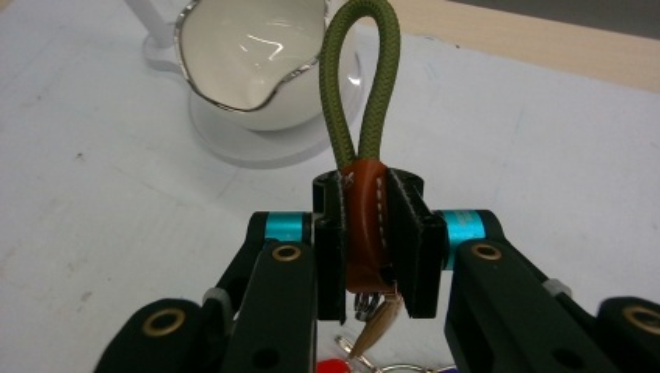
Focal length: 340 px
1. Say the depth of the spot at pixel 268,177. [centimetres] Leave out the unit.
28.9
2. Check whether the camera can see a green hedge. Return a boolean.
False
3. How long would a straight line from the spot at pixel 394,34 to the keychain seen at 366,226 be? [centimetres] Leave out the unit.
6.3
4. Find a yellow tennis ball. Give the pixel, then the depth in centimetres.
No yellow tennis ball in this image
5. Which of the spot at pixel 231,286 and the spot at pixel 69,98 is the camera farther from?
spot at pixel 69,98
